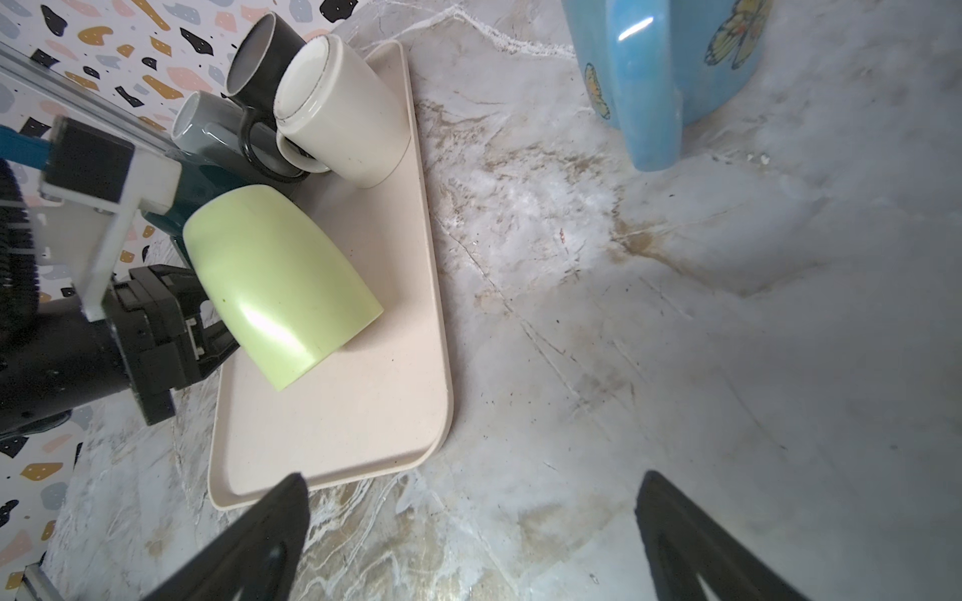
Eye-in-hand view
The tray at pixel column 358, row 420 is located 176mm from the end effector's fingertips.
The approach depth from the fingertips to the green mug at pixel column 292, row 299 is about 110mm.
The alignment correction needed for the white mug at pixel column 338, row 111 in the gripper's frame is 102mm to the left and 92mm up.
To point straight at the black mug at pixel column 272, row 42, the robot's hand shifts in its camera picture up.
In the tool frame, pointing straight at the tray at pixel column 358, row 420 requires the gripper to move down.
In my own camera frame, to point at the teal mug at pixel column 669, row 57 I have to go up.
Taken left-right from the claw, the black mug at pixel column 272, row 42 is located 167mm to the left.
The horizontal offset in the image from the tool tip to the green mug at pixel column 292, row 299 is 106mm to the left.
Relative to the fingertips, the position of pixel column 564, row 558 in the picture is lower.
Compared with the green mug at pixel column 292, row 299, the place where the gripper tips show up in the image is lower.
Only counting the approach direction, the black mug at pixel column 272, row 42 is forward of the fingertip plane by 268mm.
